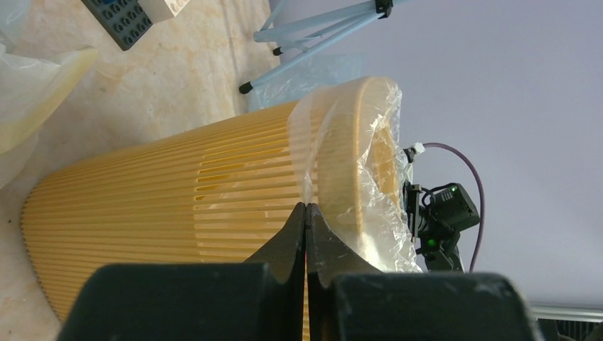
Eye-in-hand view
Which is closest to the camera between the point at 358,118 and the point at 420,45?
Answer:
the point at 358,118
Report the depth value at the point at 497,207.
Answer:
around 82 centimeters
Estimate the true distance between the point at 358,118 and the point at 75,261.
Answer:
around 25 centimeters
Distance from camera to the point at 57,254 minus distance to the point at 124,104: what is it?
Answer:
around -13 centimeters
